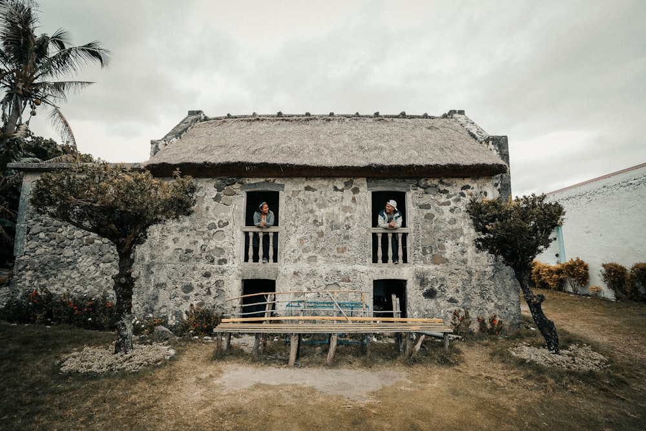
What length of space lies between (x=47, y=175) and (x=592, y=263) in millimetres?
16054

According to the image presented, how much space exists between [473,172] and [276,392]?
613 centimetres

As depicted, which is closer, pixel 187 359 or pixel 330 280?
pixel 187 359

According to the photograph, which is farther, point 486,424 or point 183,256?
point 183,256

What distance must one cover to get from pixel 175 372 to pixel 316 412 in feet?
8.41

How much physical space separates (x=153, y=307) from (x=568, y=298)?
13320 millimetres

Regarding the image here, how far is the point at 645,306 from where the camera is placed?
902 cm

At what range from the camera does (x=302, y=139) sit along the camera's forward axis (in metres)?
8.32

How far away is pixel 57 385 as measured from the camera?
175 inches

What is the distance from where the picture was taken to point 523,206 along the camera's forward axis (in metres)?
5.92

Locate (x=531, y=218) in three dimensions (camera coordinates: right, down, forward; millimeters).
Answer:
(3822, 59, 5691)

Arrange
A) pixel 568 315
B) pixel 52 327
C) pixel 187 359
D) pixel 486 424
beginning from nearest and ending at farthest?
pixel 486 424 < pixel 187 359 < pixel 52 327 < pixel 568 315

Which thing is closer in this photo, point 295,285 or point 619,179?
point 295,285

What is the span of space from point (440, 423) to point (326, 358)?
7.88 ft

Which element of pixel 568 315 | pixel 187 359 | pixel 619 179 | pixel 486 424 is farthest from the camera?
pixel 619 179

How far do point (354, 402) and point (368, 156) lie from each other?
205 inches

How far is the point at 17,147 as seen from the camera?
32.9ft

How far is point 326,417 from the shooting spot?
3758 millimetres

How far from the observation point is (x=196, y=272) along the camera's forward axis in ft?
23.9

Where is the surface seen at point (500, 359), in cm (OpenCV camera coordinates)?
(323, 263, 567)

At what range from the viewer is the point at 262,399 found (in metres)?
4.15

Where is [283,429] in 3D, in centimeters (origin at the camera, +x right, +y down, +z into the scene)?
(-44, 240, 349)

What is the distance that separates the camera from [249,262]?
7328 millimetres
